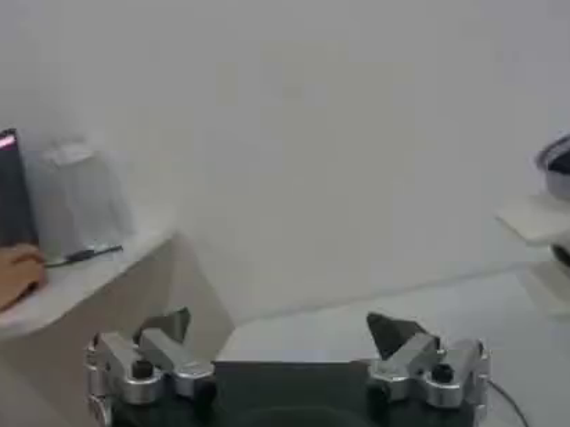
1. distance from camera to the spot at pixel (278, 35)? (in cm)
70.4 cm
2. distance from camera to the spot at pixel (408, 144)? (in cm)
70.1 cm
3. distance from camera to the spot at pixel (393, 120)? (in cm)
69.8 cm
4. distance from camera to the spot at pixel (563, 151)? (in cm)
42.6 cm
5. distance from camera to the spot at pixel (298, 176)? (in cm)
75.4 cm
